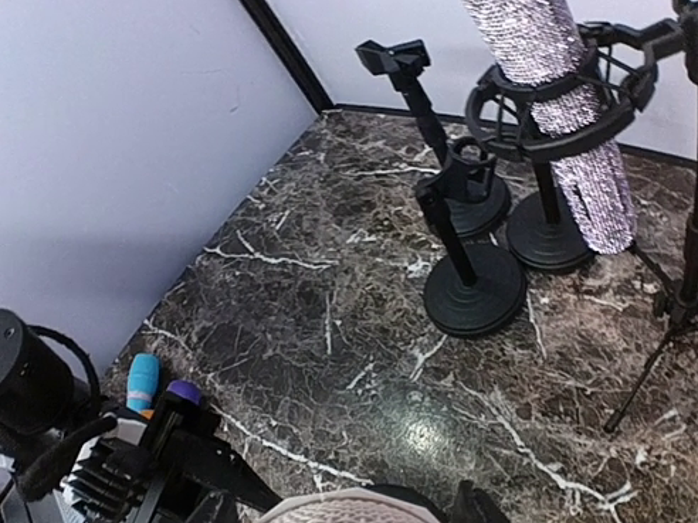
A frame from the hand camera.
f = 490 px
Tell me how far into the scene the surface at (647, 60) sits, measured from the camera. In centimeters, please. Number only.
17.1
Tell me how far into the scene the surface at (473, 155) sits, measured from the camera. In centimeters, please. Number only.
38.3
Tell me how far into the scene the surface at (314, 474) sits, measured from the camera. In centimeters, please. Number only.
46.2
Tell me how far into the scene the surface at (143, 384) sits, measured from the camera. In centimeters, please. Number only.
62.0
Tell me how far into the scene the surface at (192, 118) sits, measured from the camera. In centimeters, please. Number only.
78.0
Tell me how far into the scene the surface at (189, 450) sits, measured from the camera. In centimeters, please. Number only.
24.5
